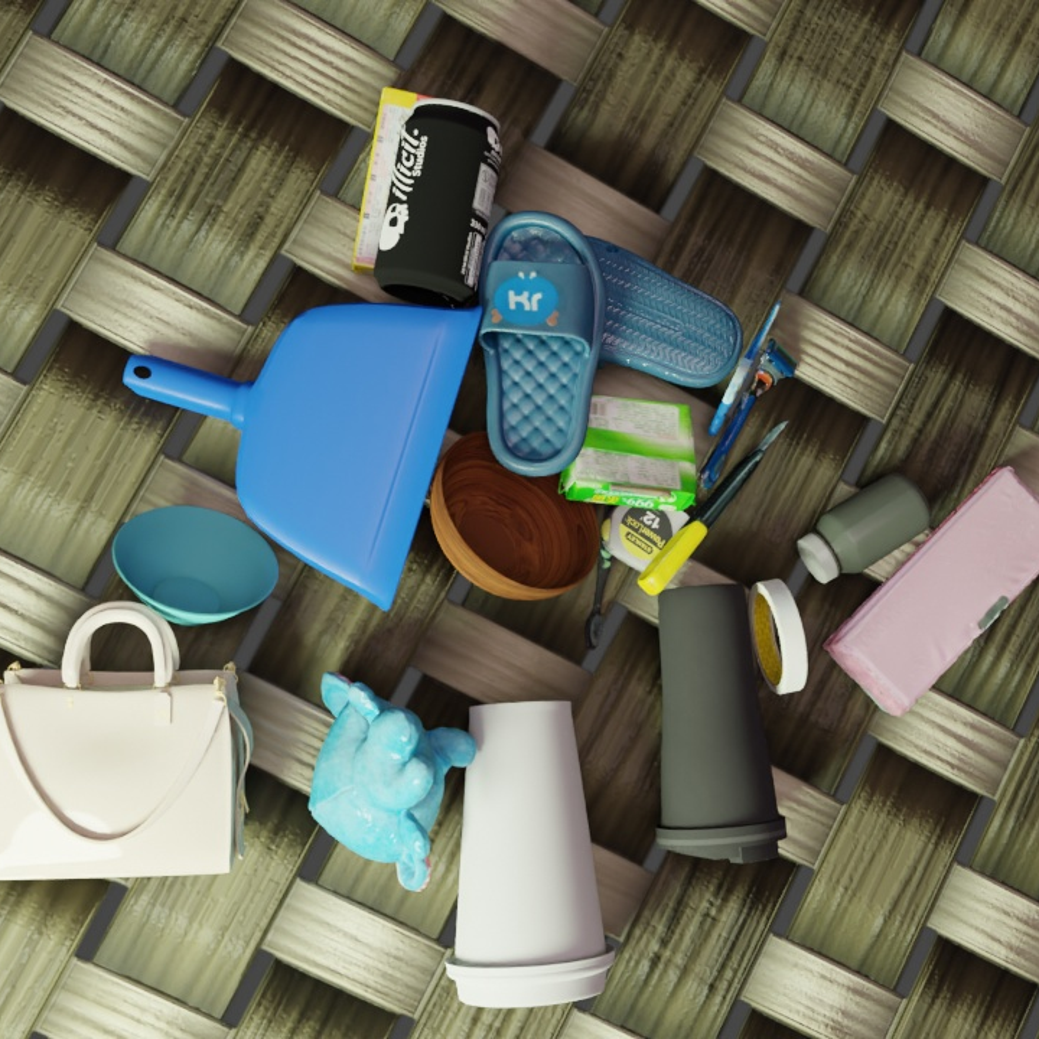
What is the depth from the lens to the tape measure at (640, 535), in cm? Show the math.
Edge pixels: (603, 521), (687, 521)
Physical size across the line of sight ≈ 7.0 cm
Apparent size = 687 − 603 = 84 px
Focal length ≈ 1320 px
Depth = focal length × physical size / apparent size = 1320 × 7.0 / 84 = 110.0 cm
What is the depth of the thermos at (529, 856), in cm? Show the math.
Edge pixels: (529, 701), (529, 1008)
Physical size across the line of sight ≈ 24.2 cm
Apparent size = 1008 − 701 = 307 px
Depth = focal length × physical size / apparent size = 1320 × 24.2 / 307 = 104.1 cm
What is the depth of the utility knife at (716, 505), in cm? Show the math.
Edge pixels: (784, 421), (644, 592)
Physical size across the line of sight ≈ 18.5 cm
Apparent size = √((784 − 644)² + (592 − 421)²) = 221 px
Depth = focal length × physical size / apparent size = 1320 × 18.5 / 221 = 110.5 cm
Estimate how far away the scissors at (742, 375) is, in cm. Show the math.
Edge pixels: (778, 301), (709, 433)
Physical size across the line of sight ≈ 12.4 cm
Apparent size = √((778 − 709)² + (433 − 301)²) = 149 px
Depth = focal length × physical size / apparent size = 1320 × 12.4 / 149 = 109.9 cm
